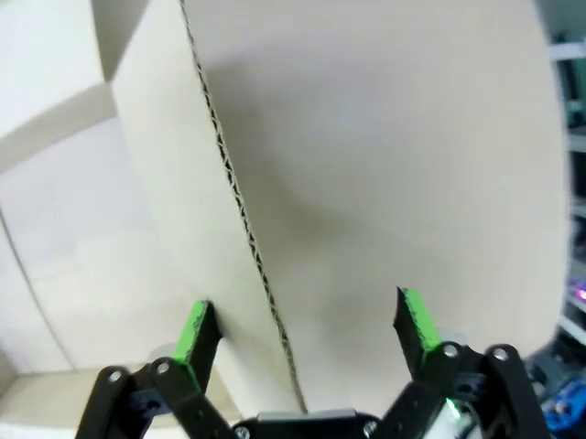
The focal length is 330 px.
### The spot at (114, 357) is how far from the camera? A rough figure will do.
Roughly 318 millimeters.

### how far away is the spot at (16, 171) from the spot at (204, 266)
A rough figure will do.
My estimate is 273 millimeters.

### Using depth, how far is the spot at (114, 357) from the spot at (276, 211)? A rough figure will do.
approx 245 millimeters

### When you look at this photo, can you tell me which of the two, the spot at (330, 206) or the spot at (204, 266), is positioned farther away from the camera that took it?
Farther: the spot at (330, 206)

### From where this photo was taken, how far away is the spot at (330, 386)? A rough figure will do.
It's about 358 millimeters away.

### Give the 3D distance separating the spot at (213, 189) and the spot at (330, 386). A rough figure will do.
Close to 319 millimeters.

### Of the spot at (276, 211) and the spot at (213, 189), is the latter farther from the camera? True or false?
False

